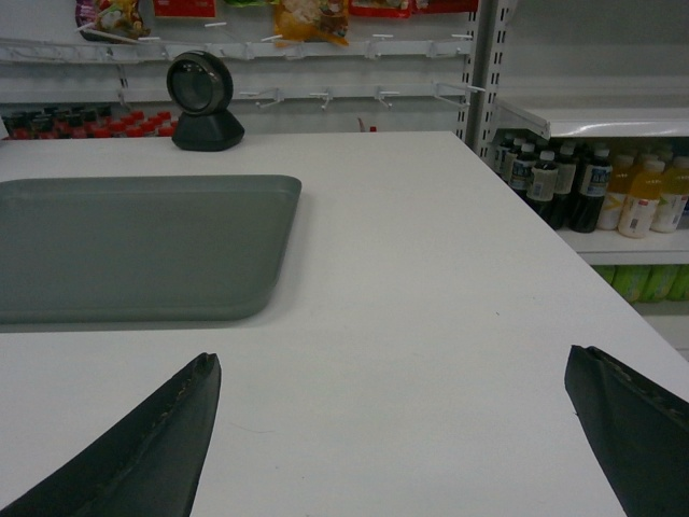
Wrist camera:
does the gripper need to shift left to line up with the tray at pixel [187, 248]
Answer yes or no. yes
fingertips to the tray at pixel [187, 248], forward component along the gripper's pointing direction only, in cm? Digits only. 25.6
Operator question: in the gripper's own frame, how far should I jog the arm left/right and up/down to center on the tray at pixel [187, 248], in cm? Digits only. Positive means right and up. (-15.7, -10.6)
